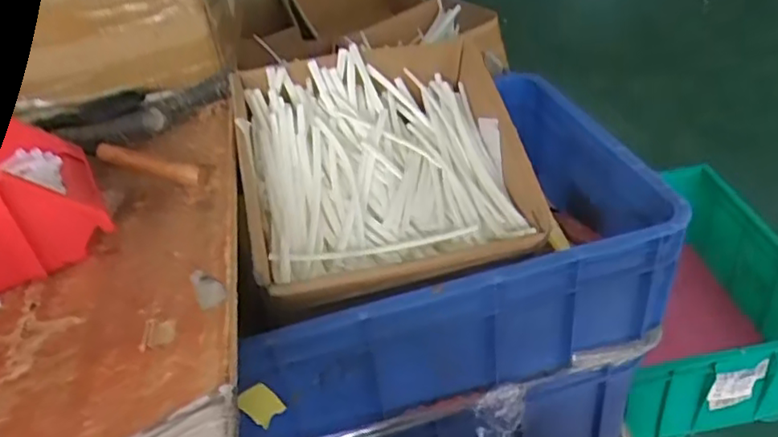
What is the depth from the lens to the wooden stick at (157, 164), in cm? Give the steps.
Opposite edges: (95, 151), (205, 178)
True size across the line of sight ≈ 12.0 cm
Size in pixels = √((205 - 95)² + (178 - 151)²) = 113 px
Focal length ≈ 650 px
Distance from the camera = focal length × true size / size in pixels = 650 × 12.0 / 113 = 69.0 cm
